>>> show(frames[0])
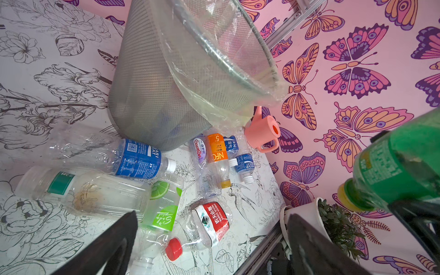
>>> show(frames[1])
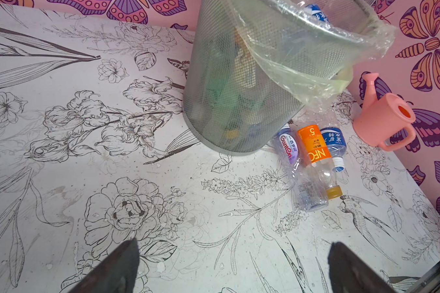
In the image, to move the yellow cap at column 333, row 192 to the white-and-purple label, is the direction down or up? up
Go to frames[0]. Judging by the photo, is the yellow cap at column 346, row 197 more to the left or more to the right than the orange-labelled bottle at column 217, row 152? right
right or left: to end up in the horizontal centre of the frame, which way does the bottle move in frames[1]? left
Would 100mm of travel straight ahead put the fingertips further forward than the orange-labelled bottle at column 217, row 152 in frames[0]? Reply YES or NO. NO
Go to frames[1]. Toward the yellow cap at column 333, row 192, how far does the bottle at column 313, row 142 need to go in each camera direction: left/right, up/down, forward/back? 27mm right / 93mm down / 36mm back
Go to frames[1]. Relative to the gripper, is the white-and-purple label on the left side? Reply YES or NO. NO
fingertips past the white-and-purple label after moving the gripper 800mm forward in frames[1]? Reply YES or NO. YES
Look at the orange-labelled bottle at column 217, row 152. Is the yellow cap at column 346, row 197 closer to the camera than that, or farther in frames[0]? closer
